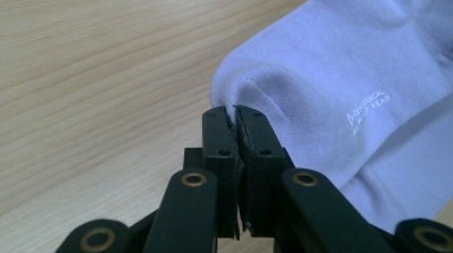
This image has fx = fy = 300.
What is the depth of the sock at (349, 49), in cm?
15.4
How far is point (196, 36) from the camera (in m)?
0.225
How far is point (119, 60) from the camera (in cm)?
20.8
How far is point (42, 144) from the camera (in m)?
0.174
